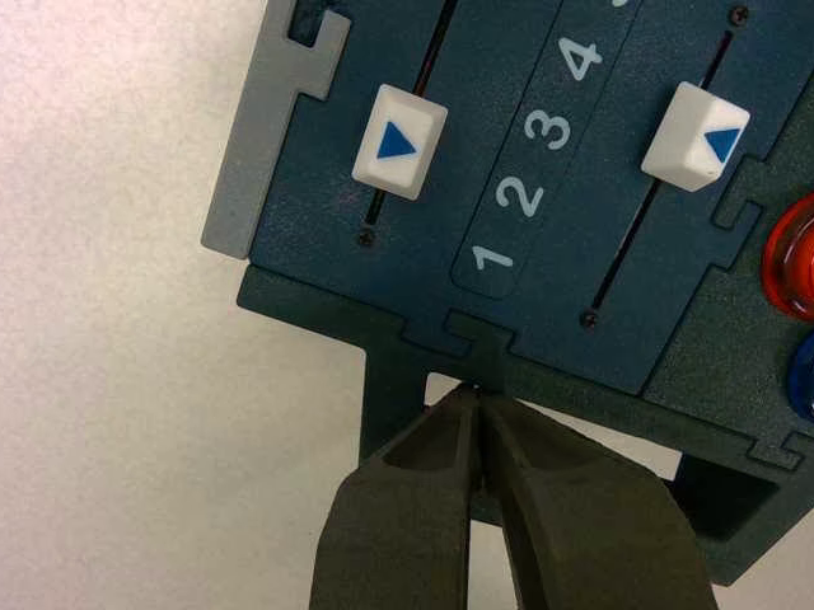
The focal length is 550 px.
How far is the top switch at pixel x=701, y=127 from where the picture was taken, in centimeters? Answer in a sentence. The camera is separated from the top switch at pixel x=701, y=127 by 10.4cm.
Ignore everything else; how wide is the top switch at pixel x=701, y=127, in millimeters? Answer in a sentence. A grasp on the top switch at pixel x=701, y=127 requires a jaw opening of about 15mm.
